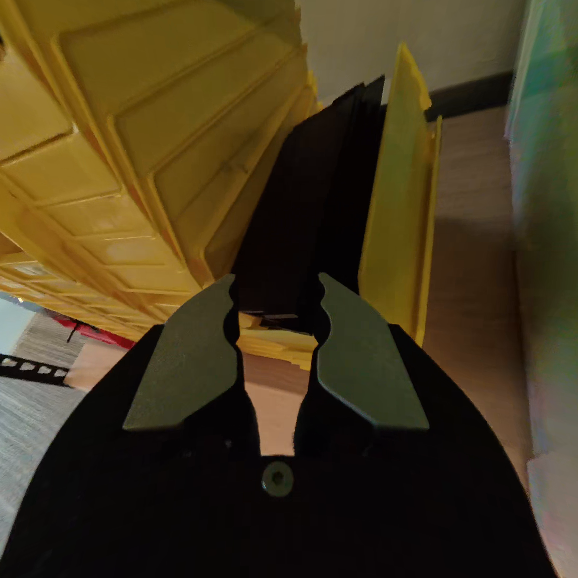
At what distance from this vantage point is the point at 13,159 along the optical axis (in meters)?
0.131

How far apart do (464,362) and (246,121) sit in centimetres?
32.6

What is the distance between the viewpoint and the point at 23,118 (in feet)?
0.355

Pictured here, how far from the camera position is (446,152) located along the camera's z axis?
0.457 metres

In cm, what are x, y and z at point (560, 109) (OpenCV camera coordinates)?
(18.6, -12.3, 19.2)

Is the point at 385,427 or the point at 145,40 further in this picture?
the point at 145,40

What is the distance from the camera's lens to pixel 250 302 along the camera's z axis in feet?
0.519

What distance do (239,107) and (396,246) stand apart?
0.485 ft

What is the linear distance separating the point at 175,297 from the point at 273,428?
23.5cm

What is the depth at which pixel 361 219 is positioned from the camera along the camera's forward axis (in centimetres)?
18.0

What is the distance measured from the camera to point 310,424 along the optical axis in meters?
0.229

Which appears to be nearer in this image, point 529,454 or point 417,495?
point 417,495

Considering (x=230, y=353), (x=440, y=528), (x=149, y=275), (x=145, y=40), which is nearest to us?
(x=440, y=528)

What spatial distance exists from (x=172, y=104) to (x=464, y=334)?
354mm

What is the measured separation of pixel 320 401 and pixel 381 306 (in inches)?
4.15

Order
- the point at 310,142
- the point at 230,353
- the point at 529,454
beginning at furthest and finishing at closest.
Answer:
1. the point at 529,454
2. the point at 310,142
3. the point at 230,353

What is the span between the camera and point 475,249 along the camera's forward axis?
358mm

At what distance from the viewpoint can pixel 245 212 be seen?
201 millimetres

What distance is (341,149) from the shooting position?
0.600 feet

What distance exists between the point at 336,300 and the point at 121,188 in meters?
0.111

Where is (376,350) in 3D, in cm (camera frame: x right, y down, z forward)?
(2.7, 1.9, 8.3)

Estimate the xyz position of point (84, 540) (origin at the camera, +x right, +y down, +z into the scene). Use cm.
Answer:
(-3.3, 4.0, 4.0)

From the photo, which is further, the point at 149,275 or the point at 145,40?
the point at 149,275
